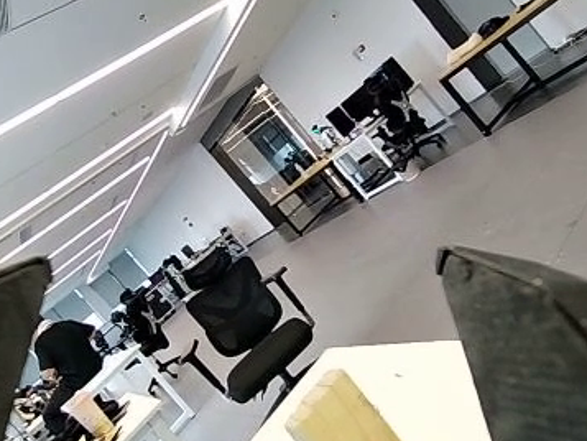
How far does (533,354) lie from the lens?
7.4 cm

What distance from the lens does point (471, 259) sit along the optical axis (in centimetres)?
9.1

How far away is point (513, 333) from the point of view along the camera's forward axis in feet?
0.258

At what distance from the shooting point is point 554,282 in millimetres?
73

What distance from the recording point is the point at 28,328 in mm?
87

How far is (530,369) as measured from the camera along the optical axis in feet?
0.248
